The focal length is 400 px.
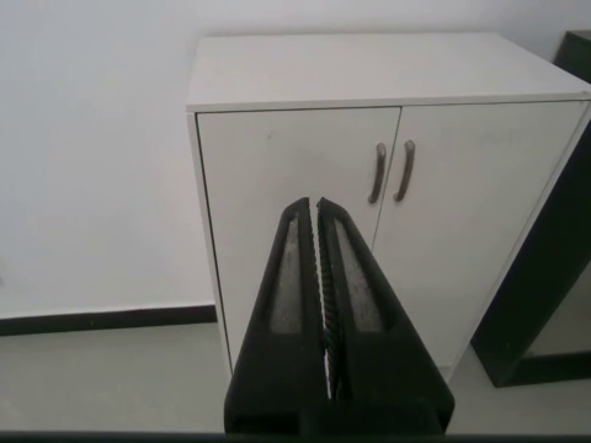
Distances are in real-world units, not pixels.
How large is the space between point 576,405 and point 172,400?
0.91m

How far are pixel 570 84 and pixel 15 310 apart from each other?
1134mm

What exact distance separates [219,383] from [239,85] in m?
0.71

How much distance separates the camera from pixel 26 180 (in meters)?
0.71

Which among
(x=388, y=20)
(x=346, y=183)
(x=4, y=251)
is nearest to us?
(x=346, y=183)

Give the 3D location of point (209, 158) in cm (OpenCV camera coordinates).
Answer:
(-9.4, -6.9, 43.9)

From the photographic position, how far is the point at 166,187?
0.76 metres

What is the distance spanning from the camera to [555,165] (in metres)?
0.53

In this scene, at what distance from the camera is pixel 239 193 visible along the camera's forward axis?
1.562 ft

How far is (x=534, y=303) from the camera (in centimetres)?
76.8

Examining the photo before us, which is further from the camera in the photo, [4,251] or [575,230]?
[4,251]

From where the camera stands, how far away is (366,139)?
0.46 metres

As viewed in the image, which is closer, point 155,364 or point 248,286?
point 248,286

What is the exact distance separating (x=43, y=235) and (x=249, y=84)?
60.5cm

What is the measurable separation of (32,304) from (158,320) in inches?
11.27

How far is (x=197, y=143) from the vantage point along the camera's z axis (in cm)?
42.0

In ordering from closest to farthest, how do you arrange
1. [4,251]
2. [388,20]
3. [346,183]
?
1. [346,183]
2. [388,20]
3. [4,251]

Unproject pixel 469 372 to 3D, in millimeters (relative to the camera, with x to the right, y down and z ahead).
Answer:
(412, 358, 965)

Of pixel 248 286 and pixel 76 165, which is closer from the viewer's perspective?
pixel 248 286

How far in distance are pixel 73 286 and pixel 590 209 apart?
1007 mm

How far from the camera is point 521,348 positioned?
81.5 cm

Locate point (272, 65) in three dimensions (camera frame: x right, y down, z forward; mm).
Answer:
(-28, -189, 493)

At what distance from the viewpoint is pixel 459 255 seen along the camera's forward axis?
60.9cm
